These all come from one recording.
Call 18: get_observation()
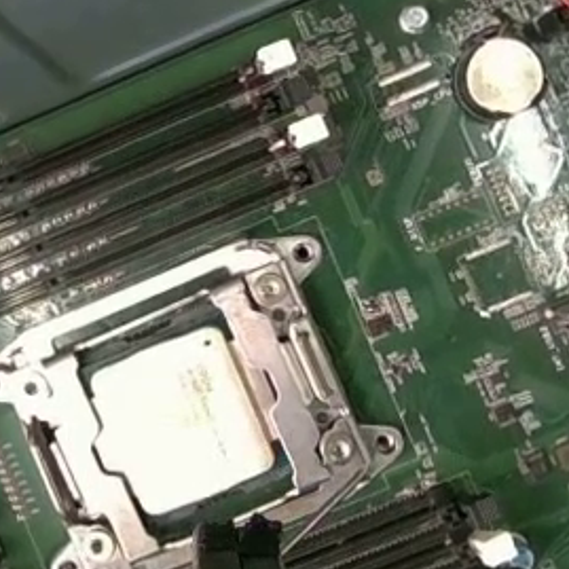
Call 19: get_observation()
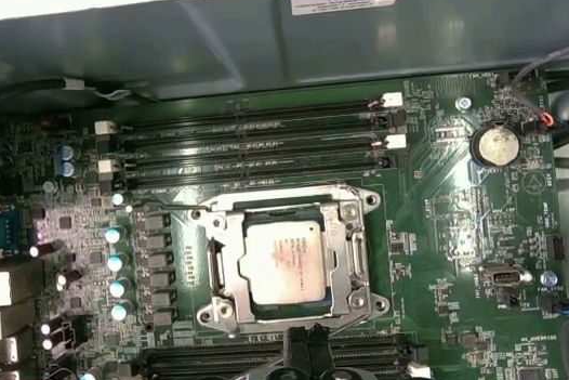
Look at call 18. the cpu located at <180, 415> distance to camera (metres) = 0.221
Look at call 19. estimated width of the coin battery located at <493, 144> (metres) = 0.024
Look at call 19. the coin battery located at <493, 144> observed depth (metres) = 0.217
